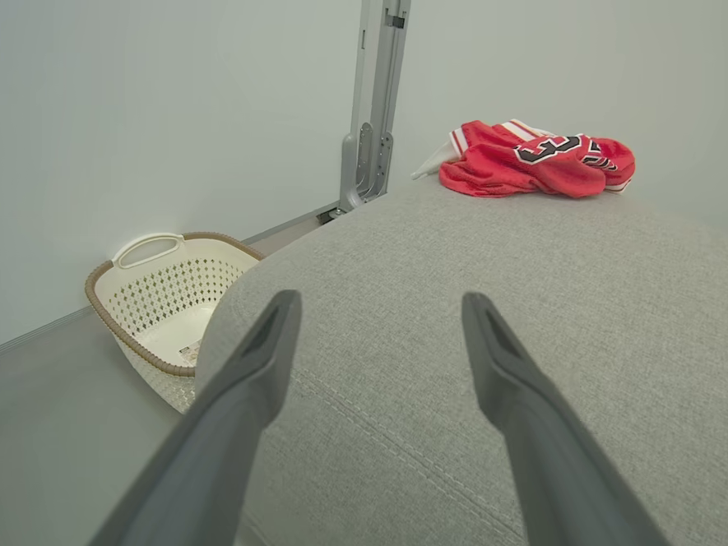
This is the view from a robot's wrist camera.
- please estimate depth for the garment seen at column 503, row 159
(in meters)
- Approximately 0.467 meters
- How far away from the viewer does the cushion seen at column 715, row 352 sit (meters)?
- Approximately 0.273 meters
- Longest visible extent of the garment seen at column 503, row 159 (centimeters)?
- Approximately 25.5 centimeters
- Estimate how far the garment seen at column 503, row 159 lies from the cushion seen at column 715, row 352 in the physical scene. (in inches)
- Approximately 11.3 inches
